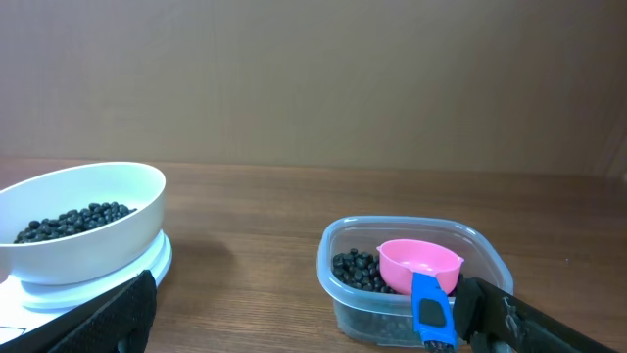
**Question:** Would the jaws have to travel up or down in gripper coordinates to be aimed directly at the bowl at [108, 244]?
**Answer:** down

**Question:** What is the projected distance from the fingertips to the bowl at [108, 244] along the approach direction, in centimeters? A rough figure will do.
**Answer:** 15

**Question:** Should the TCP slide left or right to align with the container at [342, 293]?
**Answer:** right

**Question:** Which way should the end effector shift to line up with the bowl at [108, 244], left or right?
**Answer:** left

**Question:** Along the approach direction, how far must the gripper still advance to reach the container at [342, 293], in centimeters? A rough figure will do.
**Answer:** 11

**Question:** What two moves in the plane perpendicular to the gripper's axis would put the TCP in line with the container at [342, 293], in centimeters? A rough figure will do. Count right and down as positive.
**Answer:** 2, 11

